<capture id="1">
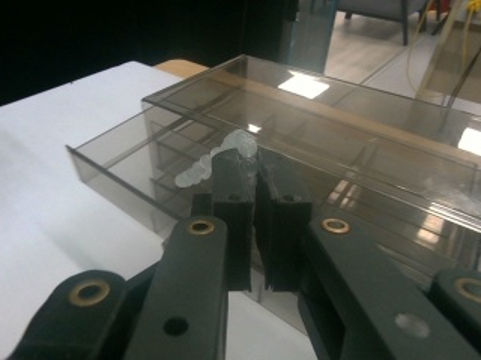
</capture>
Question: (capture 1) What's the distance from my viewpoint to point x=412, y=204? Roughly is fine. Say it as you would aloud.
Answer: one hundred seventy millimetres

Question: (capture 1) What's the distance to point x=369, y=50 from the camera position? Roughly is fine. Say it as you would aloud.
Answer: two thousand seven hundred eighty millimetres

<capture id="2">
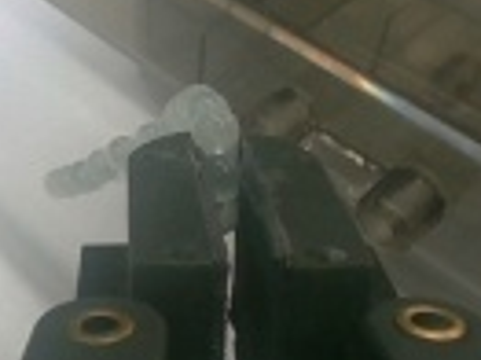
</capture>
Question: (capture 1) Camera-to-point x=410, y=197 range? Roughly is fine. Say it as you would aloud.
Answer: one hundred seventy-four millimetres

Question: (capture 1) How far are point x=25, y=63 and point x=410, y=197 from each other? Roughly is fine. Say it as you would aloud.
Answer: nine hundred fifty-one millimetres

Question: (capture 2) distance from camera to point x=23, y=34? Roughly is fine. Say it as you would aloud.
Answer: two hundred seventy-nine millimetres

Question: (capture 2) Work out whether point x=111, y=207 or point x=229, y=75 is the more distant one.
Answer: point x=111, y=207

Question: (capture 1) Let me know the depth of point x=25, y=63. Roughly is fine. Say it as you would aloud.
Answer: eight hundred five millimetres

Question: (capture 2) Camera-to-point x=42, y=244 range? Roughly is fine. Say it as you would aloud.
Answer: two hundred eighteen millimetres

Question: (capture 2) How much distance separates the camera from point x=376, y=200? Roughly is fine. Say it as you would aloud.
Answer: one hundred twenty-seven millimetres

